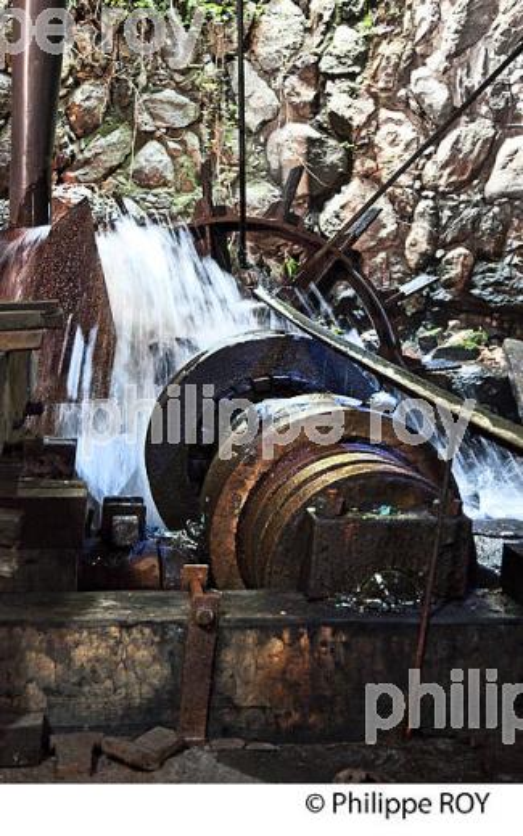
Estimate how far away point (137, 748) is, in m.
2.996
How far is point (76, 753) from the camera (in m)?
2.939
